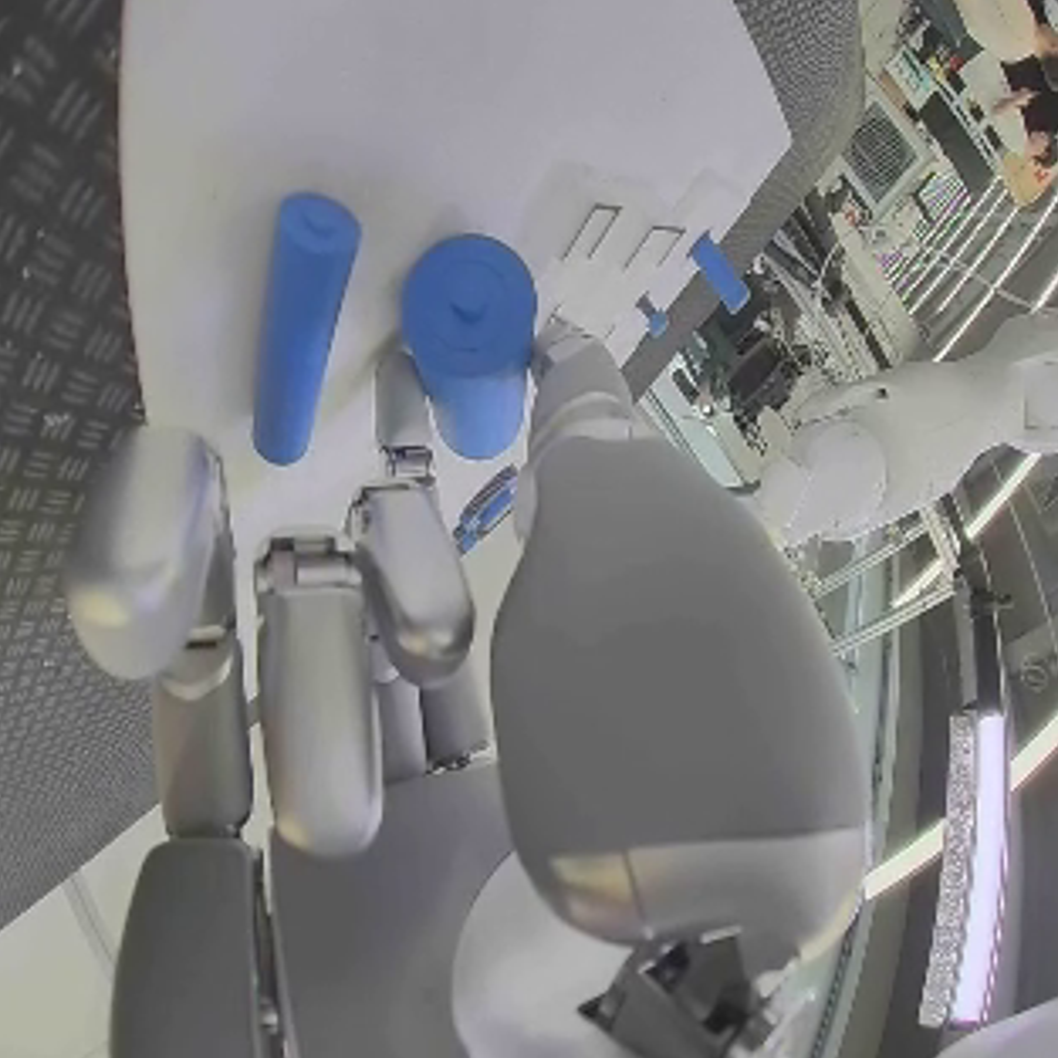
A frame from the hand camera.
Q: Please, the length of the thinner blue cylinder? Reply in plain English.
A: My estimate is 4.7 cm.
